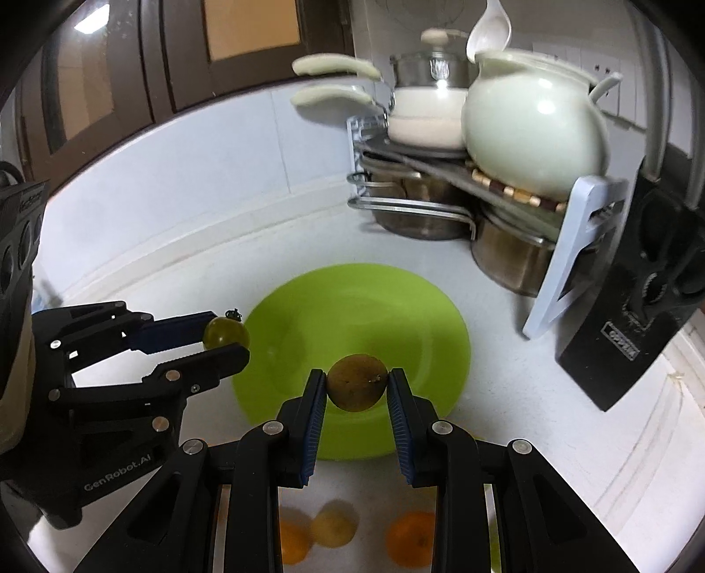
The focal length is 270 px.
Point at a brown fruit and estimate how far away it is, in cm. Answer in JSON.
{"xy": [357, 384], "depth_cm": 10.9}
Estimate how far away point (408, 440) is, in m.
0.074
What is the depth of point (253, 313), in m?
0.276
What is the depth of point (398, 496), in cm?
15.6
